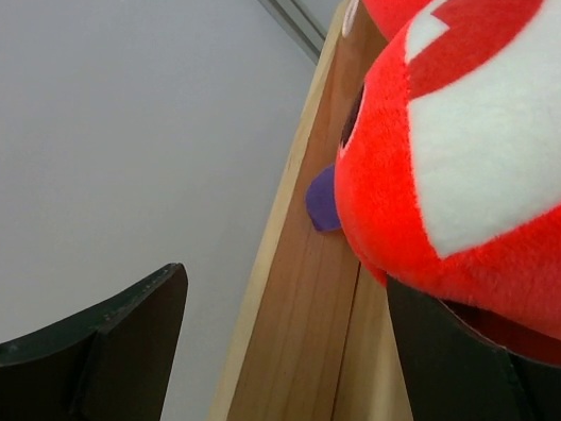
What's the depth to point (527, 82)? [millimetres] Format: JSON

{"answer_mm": 79}

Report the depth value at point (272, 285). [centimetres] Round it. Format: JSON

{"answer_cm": 17}

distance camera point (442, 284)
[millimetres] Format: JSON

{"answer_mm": 93}

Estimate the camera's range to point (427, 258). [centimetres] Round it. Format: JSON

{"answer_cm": 9}

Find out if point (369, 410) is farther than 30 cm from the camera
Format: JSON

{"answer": false}

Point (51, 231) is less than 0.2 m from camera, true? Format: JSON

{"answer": false}

